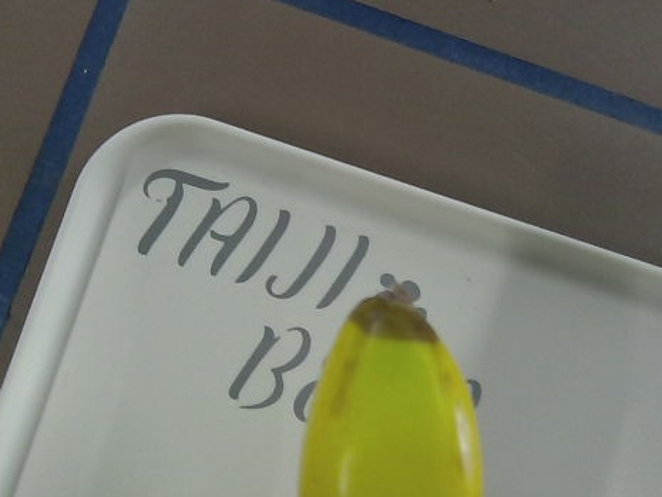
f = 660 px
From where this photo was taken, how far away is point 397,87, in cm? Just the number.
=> 23.5
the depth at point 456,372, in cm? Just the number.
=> 14.7
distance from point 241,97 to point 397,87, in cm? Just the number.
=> 5.6
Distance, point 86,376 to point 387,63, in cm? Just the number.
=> 14.8
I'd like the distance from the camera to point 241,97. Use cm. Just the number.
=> 23.0
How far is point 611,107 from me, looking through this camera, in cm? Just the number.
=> 24.3
